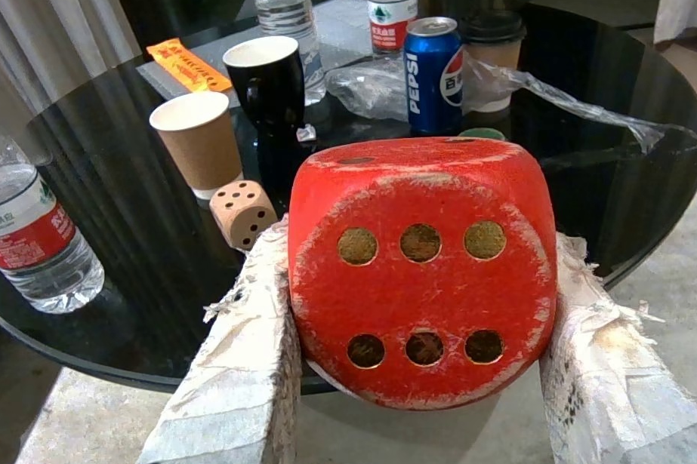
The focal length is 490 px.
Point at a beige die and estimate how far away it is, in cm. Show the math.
Location: (243, 213)
Endpoints: (219, 226), (270, 201)
Apparent size = √((270 − 219)² + (226 − 201)²) = 57 px
Real size ≈ 5.2 cm
Distance = focal length × real size / apparent size = 490 × 5.2 / 57 = 44.7 cm
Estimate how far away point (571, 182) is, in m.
0.494
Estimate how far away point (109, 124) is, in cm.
72.7
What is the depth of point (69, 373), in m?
0.946
